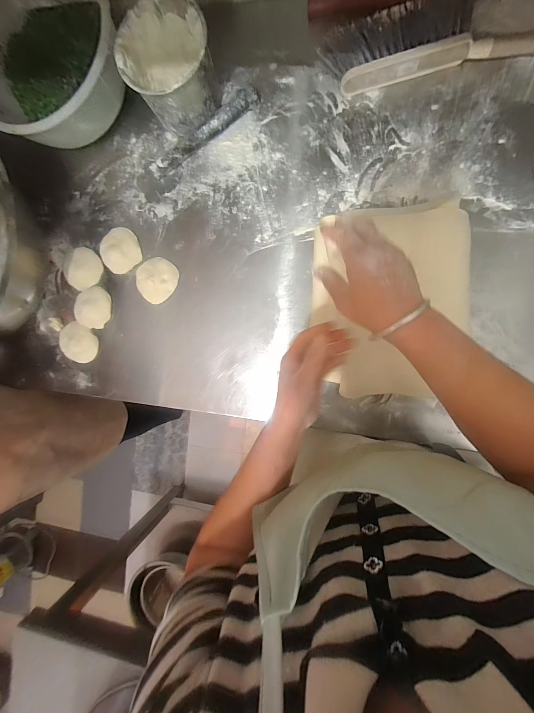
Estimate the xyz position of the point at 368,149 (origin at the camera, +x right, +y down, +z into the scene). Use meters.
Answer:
(0.182, -0.370, 0.488)

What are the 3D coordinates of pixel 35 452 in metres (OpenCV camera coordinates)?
(-0.514, 0.213, 0.605)

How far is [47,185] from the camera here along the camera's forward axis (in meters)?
0.589

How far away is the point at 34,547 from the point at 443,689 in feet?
7.542

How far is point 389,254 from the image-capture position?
0.819ft

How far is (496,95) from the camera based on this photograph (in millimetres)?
451

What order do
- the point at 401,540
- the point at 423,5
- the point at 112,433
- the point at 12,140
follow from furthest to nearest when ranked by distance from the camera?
the point at 112,433 > the point at 12,140 > the point at 423,5 > the point at 401,540

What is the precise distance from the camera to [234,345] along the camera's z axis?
54.2 centimetres

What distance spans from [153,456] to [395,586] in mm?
1518

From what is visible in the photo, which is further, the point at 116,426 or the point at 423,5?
the point at 116,426

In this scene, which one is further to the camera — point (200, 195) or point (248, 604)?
point (200, 195)

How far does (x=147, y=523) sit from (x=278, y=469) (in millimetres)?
1056

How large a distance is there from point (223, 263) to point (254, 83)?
344 mm

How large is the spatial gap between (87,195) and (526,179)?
824mm

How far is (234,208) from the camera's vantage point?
1.746 feet

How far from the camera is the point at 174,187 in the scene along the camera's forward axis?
551mm

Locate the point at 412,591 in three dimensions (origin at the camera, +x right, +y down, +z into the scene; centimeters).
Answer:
(9.2, 14.9, 17.3)

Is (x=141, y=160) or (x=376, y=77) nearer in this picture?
(x=376, y=77)

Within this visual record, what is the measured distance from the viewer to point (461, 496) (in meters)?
0.206

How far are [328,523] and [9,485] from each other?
691 millimetres

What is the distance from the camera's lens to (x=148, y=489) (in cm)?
146.8

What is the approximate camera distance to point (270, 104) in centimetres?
51.5

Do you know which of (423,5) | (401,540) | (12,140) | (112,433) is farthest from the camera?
(112,433)
